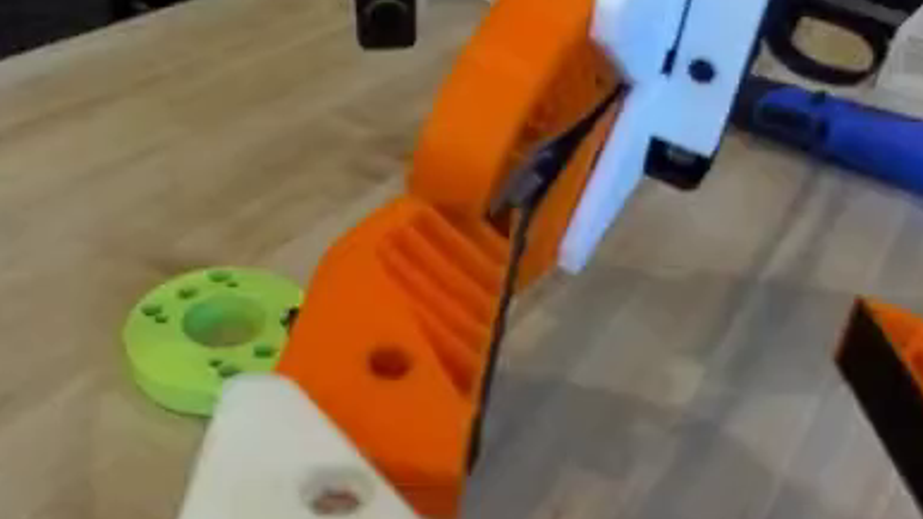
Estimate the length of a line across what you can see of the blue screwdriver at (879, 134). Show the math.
Physical size: about 4.4 cm
Edges: (870, 173), (886, 111)
Size in the image = sqrt((886 - 870)^2 + (173 - 111)^2) = 64 px
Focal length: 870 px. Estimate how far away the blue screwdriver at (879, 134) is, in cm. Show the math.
Distance = focal length * physical size / size in the image = 870 * 4.4 / 64 = 59.8 cm
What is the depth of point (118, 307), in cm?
42.9
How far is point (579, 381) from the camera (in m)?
0.42
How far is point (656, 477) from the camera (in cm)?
37.5
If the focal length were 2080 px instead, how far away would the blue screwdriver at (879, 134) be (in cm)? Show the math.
Distance = focal length * physical size / size in the image = 2080 * 4.4 / 64 = 143.0 cm
